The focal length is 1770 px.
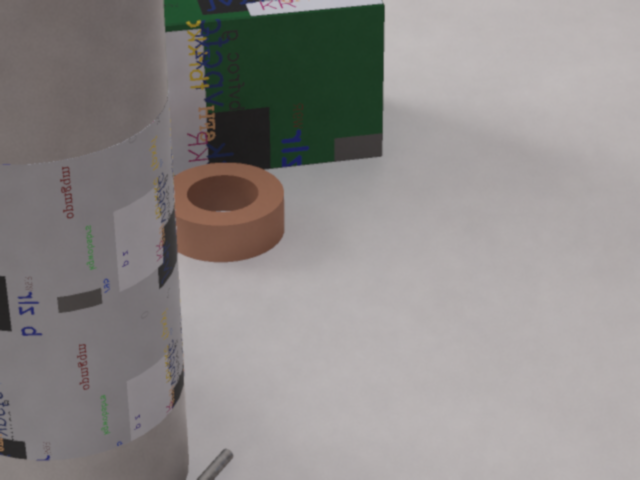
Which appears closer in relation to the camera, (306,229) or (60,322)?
(60,322)

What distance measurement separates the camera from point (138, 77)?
0.54m

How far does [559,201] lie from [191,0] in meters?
0.19

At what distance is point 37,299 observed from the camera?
0.56m

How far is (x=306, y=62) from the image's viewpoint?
2.678 ft

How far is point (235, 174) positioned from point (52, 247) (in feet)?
0.83

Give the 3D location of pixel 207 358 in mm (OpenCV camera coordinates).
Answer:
(-45, 48, 714)

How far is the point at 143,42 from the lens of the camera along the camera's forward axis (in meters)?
0.54

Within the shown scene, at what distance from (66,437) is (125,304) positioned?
0.05 metres

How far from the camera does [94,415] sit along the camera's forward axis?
0.59m

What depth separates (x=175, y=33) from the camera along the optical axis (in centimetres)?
79.5

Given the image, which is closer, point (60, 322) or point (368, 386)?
point (60, 322)

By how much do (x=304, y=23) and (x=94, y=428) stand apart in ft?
0.90

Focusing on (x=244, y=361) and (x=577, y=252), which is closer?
(x=244, y=361)

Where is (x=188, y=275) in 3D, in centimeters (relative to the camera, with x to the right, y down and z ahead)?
(-5.7, 1.5, 76.6)

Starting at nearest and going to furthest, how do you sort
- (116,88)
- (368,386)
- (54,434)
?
(116,88)
(54,434)
(368,386)

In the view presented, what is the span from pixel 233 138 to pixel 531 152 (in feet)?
0.48

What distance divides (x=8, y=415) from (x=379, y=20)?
304 mm

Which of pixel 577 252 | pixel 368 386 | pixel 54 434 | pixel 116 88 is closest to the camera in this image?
pixel 116 88

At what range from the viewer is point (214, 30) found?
0.80 m

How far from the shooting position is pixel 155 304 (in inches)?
23.24

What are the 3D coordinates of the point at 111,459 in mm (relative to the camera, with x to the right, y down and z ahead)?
(-71, 75, 605)

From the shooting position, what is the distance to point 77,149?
21.21 inches
